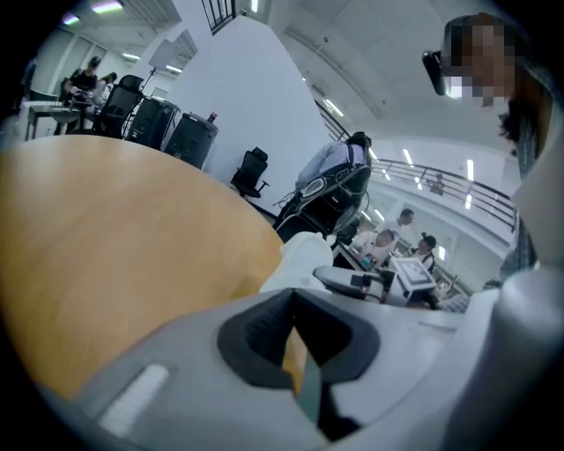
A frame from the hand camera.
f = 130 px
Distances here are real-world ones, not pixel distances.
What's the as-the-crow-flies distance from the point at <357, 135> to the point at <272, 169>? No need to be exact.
175 cm
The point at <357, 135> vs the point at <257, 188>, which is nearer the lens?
the point at <357, 135>
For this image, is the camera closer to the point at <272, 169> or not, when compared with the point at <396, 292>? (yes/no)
no
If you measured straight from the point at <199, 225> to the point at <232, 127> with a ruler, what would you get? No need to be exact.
234 cm
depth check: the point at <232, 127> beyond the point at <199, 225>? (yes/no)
yes
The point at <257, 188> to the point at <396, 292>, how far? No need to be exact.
244 cm
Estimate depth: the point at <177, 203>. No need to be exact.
27 cm
